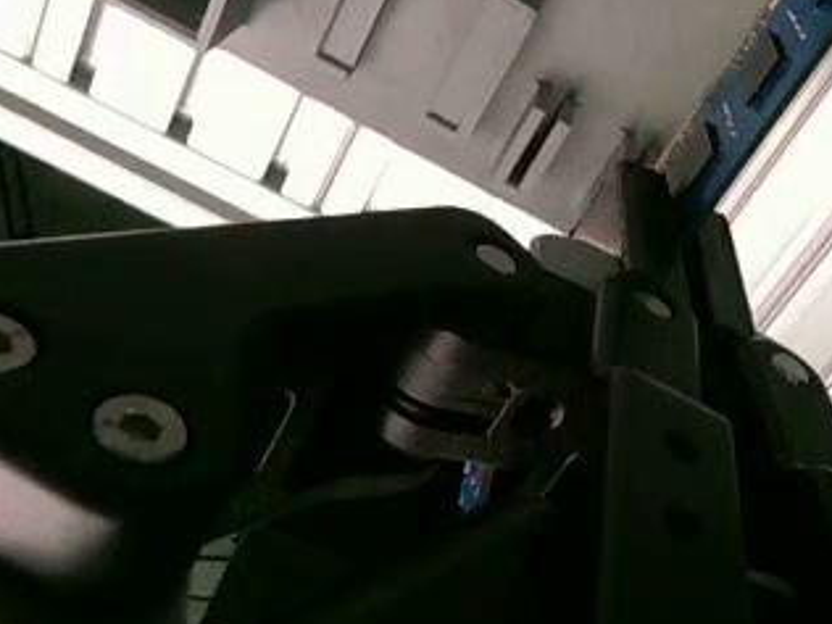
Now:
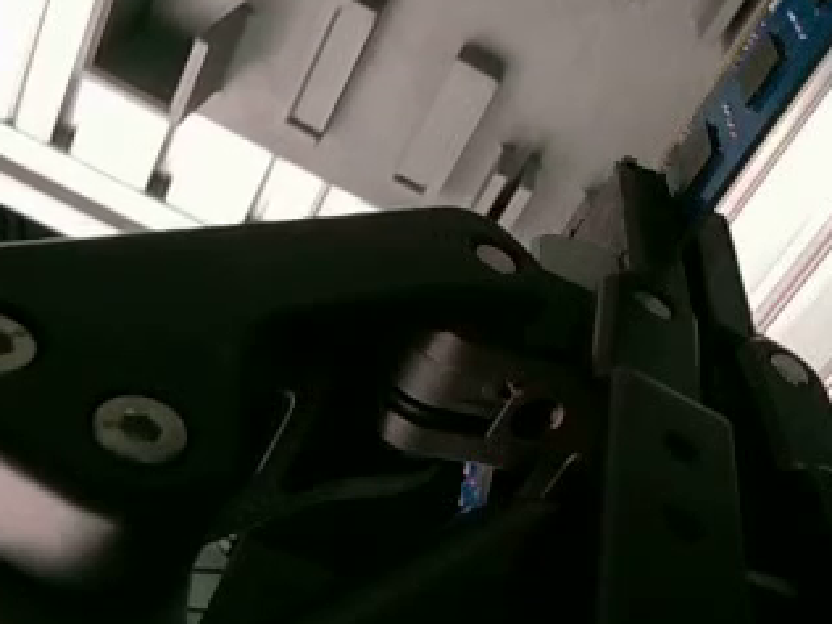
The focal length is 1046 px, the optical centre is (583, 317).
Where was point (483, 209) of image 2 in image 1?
[514, 156]
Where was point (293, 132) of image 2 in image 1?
[322, 67]
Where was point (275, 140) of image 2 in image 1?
[303, 76]
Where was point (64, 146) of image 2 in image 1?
[83, 86]
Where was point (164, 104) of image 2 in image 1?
[190, 31]
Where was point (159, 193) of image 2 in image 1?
[180, 136]
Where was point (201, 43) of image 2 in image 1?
out of view
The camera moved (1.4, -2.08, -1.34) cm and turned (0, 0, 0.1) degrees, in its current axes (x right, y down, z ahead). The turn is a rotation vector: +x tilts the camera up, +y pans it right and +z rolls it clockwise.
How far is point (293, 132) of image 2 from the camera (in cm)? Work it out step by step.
In image 1: (322, 67)
Lens distortion: small
Without the rotation = (322, 67) rotated by (0, 0, -0.1) degrees = (322, 67)
Parallax in y = 67 - 132 = -65 px
Pixels from centre = 67 - 317 = -250 px
Depth = (focal length * move down - pixels from centre * move ahead) / parallax = (1046 * (-2.08) - (-250) * (-1.34)) / (-65) = (-2175.68 - 335) / (-65) = -2510.68 / (-65) = 38.6 cm
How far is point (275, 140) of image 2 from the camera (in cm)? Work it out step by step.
In image 1: (303, 76)
Lens distortion: small
Without the rotation = (303, 76) rotated by (0, 0, -0.1) degrees = (303, 76)
Parallax in y = 76 - 140 = -64 px
Pixels from centre = 76 - 317 = -241 px
Depth = (focal length * move down - pixels from centre * move ahead) / parallax = (1046 * (-2.08) - (-241) * (-1.34)) / (-64) = (-2175.68 - 322.94) / (-64) = -2498.62 / (-64) = 39.0 cm
